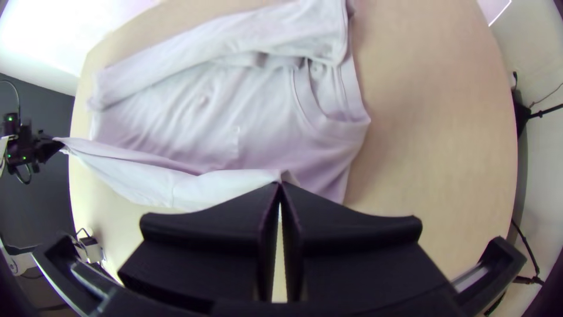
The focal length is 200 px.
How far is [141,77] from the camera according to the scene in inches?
11.79

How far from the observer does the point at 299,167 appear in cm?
21.9

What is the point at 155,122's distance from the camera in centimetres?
29.1

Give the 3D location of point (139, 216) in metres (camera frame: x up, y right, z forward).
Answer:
(-0.156, -0.265, 0.286)

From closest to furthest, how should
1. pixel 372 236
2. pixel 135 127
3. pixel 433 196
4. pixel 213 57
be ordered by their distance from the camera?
pixel 372 236 → pixel 433 196 → pixel 213 57 → pixel 135 127

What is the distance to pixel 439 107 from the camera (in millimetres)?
196

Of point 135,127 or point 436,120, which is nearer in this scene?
point 436,120

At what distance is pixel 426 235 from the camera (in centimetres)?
18.1

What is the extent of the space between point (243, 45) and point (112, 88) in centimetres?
34.4

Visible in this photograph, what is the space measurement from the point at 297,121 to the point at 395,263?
0.21 metres

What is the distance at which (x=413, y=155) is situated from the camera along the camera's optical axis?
200mm

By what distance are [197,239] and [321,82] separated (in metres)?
0.23

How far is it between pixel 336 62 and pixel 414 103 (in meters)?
0.11

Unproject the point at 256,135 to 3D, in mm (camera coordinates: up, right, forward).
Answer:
(-2, -29, 246)

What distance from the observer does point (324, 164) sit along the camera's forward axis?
0.22 metres

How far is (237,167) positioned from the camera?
0.25m

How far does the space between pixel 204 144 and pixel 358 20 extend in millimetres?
275

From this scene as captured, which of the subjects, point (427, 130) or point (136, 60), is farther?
point (136, 60)

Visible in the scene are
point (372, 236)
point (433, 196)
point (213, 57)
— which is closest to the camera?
point (372, 236)

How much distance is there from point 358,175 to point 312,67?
0.14m

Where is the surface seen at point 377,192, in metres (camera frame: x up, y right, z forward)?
(-0.067, 0.112, 0.206)

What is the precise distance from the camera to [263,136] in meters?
0.24

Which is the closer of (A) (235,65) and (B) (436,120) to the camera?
(B) (436,120)
